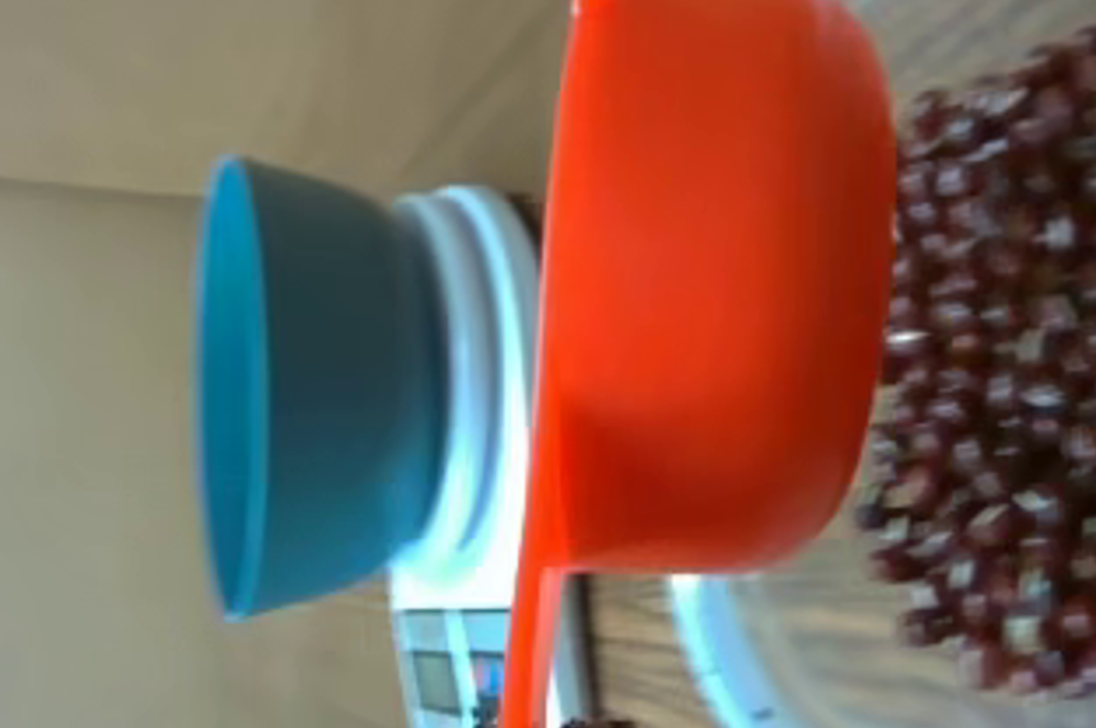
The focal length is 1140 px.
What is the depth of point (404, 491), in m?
0.375
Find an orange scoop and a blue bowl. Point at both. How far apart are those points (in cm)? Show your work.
Orange scoop: pixel (719, 197), depth ~ 9.2 cm
Blue bowl: pixel (316, 292), depth ~ 35.1 cm
Gap across the image ~ 8.7 cm
Depth gap = 35.1 - 9.2 = 25.9 cm
Straight-line distance = sqrt(gap across the image**2 + depth gap**2) = sqrt(8.7**2 + 25.9**2) = 27.3 cm
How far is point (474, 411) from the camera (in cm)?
37.6
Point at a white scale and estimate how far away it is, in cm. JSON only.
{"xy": [446, 572], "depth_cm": 42.7}
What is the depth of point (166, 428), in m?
1.171
